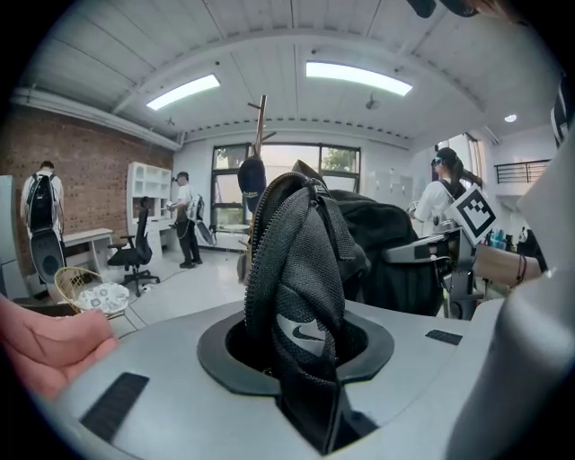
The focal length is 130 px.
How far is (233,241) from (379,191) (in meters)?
3.090

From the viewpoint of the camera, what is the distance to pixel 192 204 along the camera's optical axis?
71.95 inches

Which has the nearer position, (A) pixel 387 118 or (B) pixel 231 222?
(A) pixel 387 118

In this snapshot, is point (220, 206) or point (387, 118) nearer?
point (387, 118)

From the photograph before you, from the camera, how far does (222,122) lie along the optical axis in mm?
2265

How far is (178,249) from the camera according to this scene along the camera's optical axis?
2616mm

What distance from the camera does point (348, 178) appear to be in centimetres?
285.2

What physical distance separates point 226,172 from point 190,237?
5.808 feet

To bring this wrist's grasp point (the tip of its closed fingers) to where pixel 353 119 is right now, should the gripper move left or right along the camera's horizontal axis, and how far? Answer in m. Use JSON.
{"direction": "right", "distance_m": 1.199}

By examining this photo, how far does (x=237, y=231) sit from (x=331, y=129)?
2970 millimetres

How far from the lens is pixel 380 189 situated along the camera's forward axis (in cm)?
213.7

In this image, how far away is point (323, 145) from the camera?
2742 millimetres

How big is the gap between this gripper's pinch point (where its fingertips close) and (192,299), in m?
1.801

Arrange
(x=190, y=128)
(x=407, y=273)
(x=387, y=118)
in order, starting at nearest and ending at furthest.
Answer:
(x=407, y=273) → (x=387, y=118) → (x=190, y=128)

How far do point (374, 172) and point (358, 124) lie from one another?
1134 mm

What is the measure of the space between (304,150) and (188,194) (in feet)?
8.259

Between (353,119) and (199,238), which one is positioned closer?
(353,119)

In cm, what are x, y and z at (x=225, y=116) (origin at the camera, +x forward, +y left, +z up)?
(206.4, 127.5, 224.6)

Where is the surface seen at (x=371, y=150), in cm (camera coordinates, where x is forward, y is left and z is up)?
(246.5, -176.2, 174.2)

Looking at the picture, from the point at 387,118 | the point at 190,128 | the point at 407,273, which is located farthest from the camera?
the point at 190,128

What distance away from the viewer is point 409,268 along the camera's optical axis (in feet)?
0.551

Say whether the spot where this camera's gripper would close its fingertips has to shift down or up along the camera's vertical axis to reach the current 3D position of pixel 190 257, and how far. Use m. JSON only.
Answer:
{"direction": "down", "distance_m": 0.415}

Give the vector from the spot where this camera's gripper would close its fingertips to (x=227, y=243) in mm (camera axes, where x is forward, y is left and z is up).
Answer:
(2747, 1408, -236)

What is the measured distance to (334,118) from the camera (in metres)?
2.127

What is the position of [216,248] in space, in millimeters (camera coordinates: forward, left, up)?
(2893, 1697, -424)

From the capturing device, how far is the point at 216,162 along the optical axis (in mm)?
2890

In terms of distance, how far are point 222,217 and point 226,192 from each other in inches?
24.46
